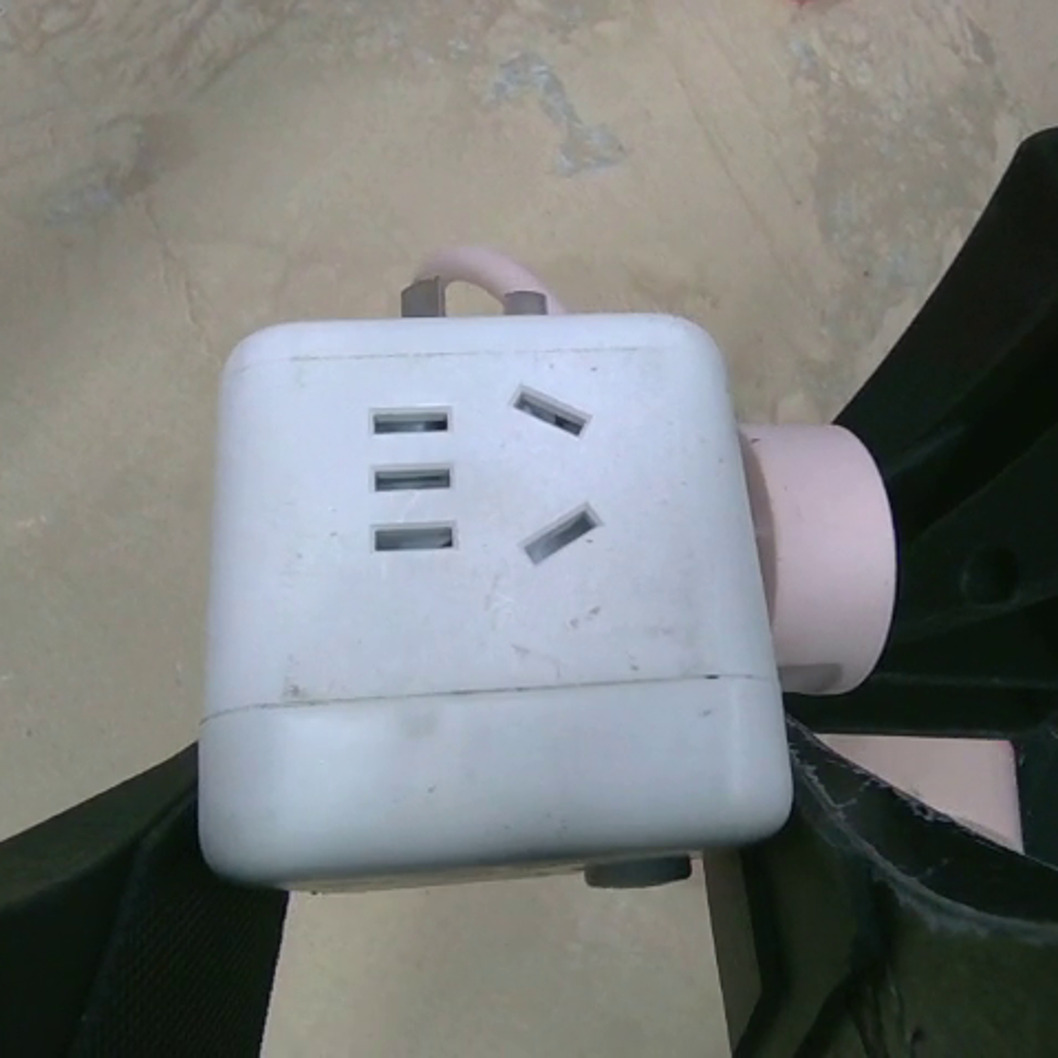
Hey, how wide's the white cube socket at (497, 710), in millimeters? 56 mm
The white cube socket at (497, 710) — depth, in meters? 0.089 m
